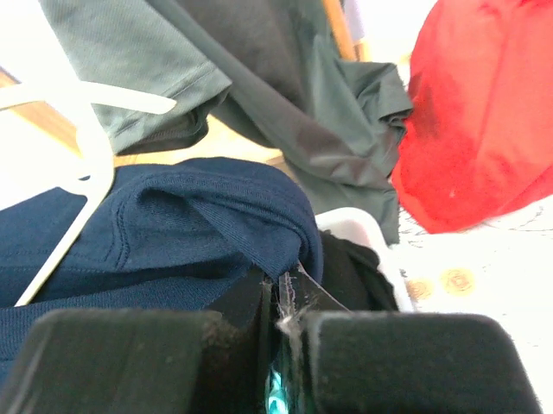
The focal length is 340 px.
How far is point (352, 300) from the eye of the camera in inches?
8.72

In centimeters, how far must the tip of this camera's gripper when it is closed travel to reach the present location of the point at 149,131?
13.8

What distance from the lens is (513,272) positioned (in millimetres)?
352

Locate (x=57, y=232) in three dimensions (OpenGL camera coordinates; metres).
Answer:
(-0.099, -0.010, -0.153)

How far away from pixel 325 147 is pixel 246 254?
0.307 metres

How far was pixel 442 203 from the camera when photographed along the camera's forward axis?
375 mm

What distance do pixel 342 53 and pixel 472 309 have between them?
355 mm

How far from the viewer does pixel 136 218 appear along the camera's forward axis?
0.442 ft

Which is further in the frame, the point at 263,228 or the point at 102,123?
the point at 102,123

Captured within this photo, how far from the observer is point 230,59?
273 millimetres

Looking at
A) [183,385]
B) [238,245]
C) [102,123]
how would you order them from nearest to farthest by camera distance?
[183,385] < [238,245] < [102,123]

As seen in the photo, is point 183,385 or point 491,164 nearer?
point 183,385

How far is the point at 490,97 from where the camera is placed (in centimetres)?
31.7

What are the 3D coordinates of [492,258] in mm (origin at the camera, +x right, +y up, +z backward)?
(238, -53, -367)

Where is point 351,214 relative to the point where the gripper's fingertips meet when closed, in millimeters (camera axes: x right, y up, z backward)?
(78, 14, -200)

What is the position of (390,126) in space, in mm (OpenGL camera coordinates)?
(158, 115, -464)

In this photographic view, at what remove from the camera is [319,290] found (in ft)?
0.313

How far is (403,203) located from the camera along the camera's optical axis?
433 mm

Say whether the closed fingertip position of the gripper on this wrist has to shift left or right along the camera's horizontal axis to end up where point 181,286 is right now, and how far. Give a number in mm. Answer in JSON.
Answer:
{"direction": "left", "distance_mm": 37}

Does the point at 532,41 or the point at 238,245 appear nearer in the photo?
the point at 238,245

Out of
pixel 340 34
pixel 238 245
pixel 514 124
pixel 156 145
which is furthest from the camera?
pixel 340 34

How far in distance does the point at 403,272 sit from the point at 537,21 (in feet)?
0.921

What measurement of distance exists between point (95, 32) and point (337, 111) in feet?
1.144

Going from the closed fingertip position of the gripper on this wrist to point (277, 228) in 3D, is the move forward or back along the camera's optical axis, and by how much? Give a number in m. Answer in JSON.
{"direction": "back", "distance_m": 0.022}

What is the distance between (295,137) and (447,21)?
9.73 inches

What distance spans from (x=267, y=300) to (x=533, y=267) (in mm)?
374

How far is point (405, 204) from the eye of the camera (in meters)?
0.430
